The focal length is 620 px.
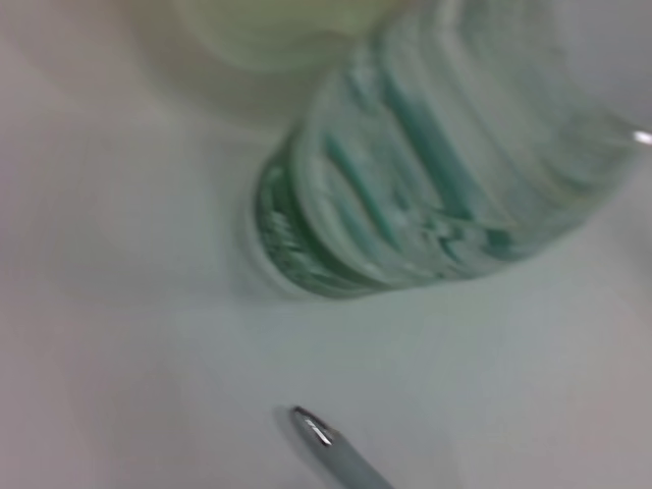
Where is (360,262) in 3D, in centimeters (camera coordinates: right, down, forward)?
(1.0, 0.4, 14.5)

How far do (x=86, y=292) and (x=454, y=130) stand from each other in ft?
0.486

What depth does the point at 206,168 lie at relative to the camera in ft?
0.746

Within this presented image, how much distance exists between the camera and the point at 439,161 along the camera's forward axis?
111 millimetres

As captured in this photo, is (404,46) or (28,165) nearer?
(404,46)

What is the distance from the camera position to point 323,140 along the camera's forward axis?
0.136 meters

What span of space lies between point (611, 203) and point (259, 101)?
16.4cm

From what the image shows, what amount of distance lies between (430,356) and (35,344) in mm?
141

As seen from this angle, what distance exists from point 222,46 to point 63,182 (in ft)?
0.254

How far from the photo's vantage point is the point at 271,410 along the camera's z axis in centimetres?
22.1

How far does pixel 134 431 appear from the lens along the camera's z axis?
0.208 metres

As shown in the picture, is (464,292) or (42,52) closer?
(42,52)

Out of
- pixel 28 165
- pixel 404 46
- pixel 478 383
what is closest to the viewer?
pixel 404 46

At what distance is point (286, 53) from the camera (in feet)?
0.796

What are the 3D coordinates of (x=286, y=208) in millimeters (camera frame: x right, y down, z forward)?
(-9, -10, 165)

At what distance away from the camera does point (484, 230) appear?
0.115 m

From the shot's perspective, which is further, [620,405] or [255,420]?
[620,405]

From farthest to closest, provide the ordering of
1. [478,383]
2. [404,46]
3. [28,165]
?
1. [478,383]
2. [28,165]
3. [404,46]

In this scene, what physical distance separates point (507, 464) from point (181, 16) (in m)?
0.212

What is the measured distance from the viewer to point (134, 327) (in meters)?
0.212

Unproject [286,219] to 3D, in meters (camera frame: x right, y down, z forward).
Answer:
(-0.009, -0.008, 0.168)

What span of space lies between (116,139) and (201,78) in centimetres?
3.9

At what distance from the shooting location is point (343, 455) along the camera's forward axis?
0.725 feet
